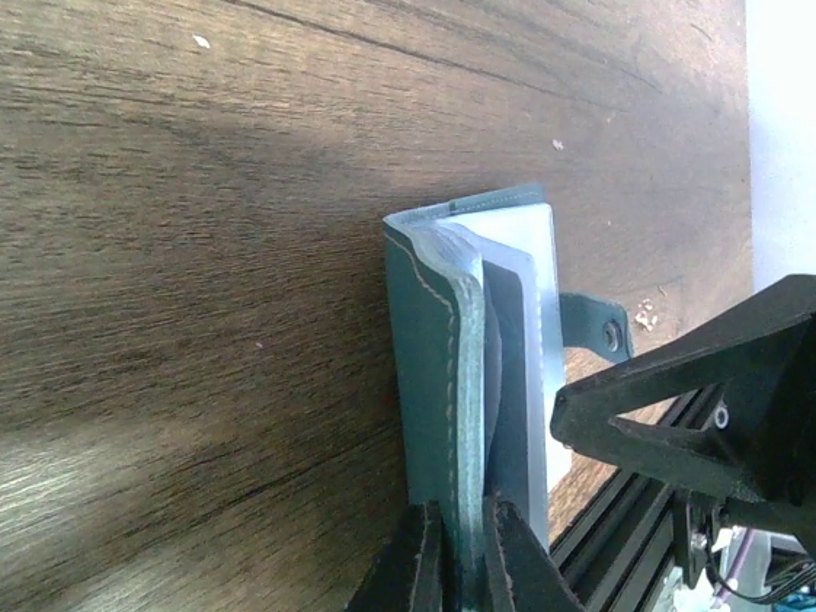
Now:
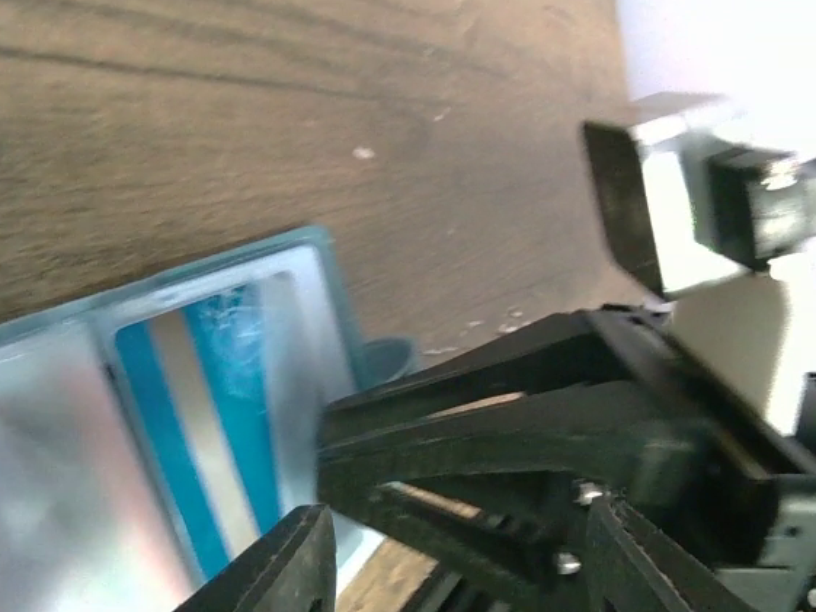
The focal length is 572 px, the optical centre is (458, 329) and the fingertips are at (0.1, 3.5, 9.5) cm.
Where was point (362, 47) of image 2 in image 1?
[564, 52]
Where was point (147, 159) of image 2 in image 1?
[433, 130]
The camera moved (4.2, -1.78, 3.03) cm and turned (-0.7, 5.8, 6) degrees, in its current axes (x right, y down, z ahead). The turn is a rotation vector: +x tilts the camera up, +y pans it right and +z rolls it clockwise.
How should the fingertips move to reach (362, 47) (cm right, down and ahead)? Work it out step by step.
Match in image 1: (564, 52)
Lens distortion: small
Corrected for the turn = (564, 52) rotated by (0.7, -5.8, -6) degrees = (476, 40)
Shift in x = 476 - 362 = 114 px
Pixels from centre = 476 - 458 = 18 px
Depth = (focal length × move right - pixels from centre × move ahead) / shift = (572 × 4.2 - 18 × 3.03) / 114 = (2402.4 - 54.54) / 114 = 2347.86 / 114 = 20.6 cm
Right of the camera ≈ -3.5 cm
Down from the camera ≈ -10.3 cm
Offset = (right, down, depth) - fingertips = (-3.5, -10.3, 20.6) - (0.1, 3.5, 9.5) = (-3.6, -13.8, 11.1) cm
Between the fingers? no
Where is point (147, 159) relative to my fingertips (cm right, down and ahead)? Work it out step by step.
Match in image 1: (433, 130)
Lens distortion: small
Corrected for the turn = (433, 130) rotated by (0.7, -5.8, -6) degrees = (353, 127)
Shift in x = 353 - 147 = 206 px
Pixels from centre = 353 - 458 = -105 px
Depth = (focal length × move right - pixels from centre × move ahead) / shift = (572 × 4.2 - (-105) × 3.03) / 206 = (2402.4 - (-318.15)) / 206 = 2720.55 / 206 = 13.2 cm
Right of the camera = (x - centre x) × depth / focal length = (147 - 458) × 13.2 / 572 = -7.2 cm
Down from the camera = (y - centre y) × depth / focal length = (159 - 329) × 13.2 / 572 = -3.9 cm
Offset = (right, down, depth) - fingertips = (-7.2, -3.9, 13.2) - (0.1, 3.5, 9.5) = (-7.3, -7.4, 3.7) cm
Between the fingers? no
